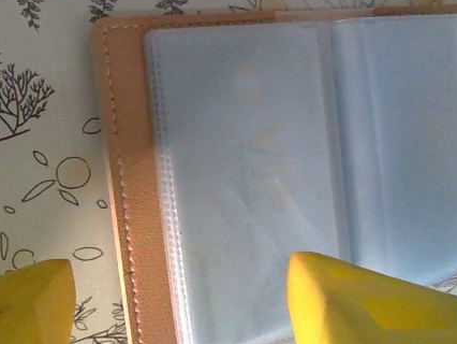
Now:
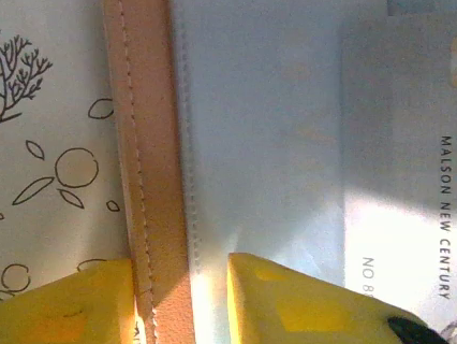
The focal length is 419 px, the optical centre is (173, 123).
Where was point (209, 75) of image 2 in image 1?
[178, 99]
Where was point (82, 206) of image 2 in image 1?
[77, 204]
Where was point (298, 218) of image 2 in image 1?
[253, 215]
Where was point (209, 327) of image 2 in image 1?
[180, 303]
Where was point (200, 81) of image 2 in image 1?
[170, 103]
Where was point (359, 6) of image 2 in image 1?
[301, 43]
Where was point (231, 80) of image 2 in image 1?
[195, 102]
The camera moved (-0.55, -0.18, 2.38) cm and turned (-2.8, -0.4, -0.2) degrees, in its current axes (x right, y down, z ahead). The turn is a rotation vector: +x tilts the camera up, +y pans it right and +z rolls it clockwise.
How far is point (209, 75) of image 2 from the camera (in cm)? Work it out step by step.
Match in image 1: (178, 99)
Lens distortion: small
Without the rotation = (178, 99) rotated by (2.8, 0.4, 0.2) degrees = (181, 78)
Parallax in x = 181 − 209 = -28 px
Pixels from centre = 181 − 173 = 8 px
Depth = (focal length × move right − pixels from centre × move ahead) ÷ parallax = (419 × (-0.55) − 8 × 2.38) ÷ (-28) = (-230.45 − 19.04) ÷ (-28) = -249.49 ÷ (-28) = 8.9 cm
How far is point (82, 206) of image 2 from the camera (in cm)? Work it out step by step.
Match in image 1: (77, 204)
Lens distortion: small
Without the rotation = (77, 204) rotated by (2.8, 0.4, 0.2) degrees = (81, 183)
Parallax in y = 183 − 206 = -23 px
Pixels from centre = 183 − 123 = 60 px
Depth = (focal length × move down − pixels from centre × move ahead) ÷ parallax = (419 × (-0.18) − 60 × 2.38) ÷ (-23) = (-75.42 − 142.8) ÷ (-23) = -218.22 ÷ (-23) = 9.5 cm
